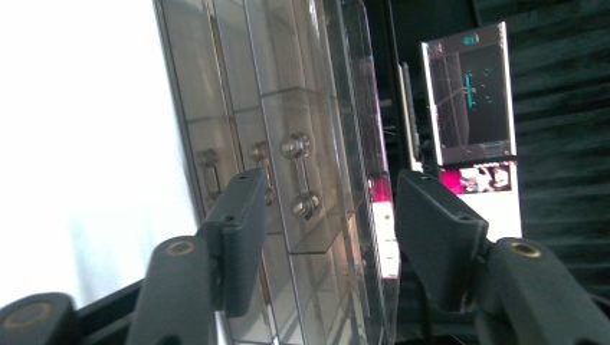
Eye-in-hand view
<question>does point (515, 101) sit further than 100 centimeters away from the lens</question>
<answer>yep</answer>
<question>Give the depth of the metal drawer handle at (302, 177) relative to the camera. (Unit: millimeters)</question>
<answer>161 millimeters</answer>
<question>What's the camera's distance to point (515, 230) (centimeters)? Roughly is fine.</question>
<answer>161 centimeters</answer>
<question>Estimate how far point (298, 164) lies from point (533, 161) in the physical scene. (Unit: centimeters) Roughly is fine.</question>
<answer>218 centimeters</answer>
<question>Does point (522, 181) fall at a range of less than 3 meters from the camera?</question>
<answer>yep</answer>
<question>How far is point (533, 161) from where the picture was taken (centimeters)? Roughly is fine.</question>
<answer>186 centimeters</answer>
